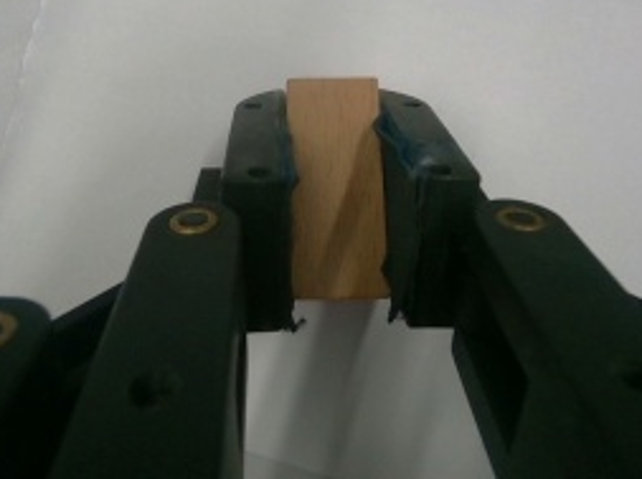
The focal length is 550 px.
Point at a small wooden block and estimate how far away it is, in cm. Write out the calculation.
Position in the image: (338, 186)
Endpoints: (333, 80), (341, 298)
Apparent size = √((341 - 333)² + (298 - 80)²) = 218 px
Actual size ≈ 3.9 cm
Depth = focal length · actual size / apparent size = 550 · 3.9 / 218 = 9.8 cm
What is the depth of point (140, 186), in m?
0.111
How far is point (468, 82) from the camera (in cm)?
11.4
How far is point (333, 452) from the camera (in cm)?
10.1
